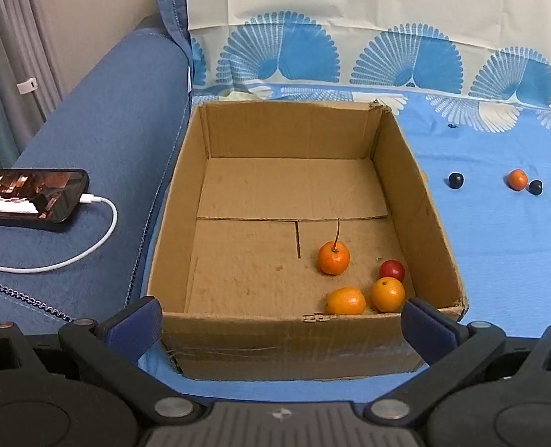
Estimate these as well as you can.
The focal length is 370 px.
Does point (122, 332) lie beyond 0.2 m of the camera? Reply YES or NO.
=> NO.
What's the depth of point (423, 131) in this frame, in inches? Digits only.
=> 26.1
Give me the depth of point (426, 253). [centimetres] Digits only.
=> 38.0
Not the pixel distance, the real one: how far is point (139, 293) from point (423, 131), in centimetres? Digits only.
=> 57.8
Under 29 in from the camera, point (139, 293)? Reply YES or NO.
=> YES.
